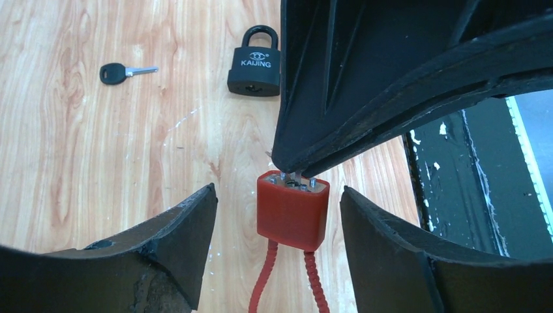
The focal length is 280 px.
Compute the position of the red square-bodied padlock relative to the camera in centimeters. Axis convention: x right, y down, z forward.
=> (0.5, 2.1, 12.7)
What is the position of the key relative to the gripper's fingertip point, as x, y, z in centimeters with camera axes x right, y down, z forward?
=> (-18.9, -11.7, 17.0)
